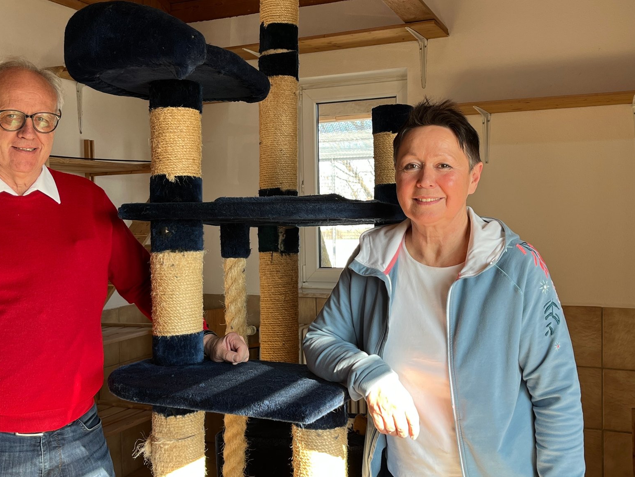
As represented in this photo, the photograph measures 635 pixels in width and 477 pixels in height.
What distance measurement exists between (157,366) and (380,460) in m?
0.52

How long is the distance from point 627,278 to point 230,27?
2.36 metres

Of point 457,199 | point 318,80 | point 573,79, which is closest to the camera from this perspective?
point 457,199

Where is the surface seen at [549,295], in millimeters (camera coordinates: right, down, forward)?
(424, 104, 1208)

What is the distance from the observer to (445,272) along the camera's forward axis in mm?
1289

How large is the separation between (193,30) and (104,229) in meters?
0.49

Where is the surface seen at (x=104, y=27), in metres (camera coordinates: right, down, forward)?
(-0.40, -0.40, 1.23)

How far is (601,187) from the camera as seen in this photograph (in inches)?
113

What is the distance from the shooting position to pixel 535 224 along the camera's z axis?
298cm

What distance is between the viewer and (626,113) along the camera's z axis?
281 centimetres

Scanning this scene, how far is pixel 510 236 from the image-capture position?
1258mm

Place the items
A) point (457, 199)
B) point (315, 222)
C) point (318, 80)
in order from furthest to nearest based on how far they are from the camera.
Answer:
1. point (318, 80)
2. point (315, 222)
3. point (457, 199)

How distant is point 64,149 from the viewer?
3.03 metres

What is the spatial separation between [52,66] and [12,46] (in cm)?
18

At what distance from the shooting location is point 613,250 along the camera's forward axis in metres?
2.86

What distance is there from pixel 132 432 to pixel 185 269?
2.30 metres

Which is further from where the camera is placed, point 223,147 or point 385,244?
point 223,147

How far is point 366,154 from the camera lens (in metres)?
3.45

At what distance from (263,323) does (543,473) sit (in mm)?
881

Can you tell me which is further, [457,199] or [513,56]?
[513,56]

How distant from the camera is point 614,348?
2.87 meters

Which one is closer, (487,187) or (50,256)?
(50,256)

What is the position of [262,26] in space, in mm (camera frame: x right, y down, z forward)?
(-154, -587, 1802)
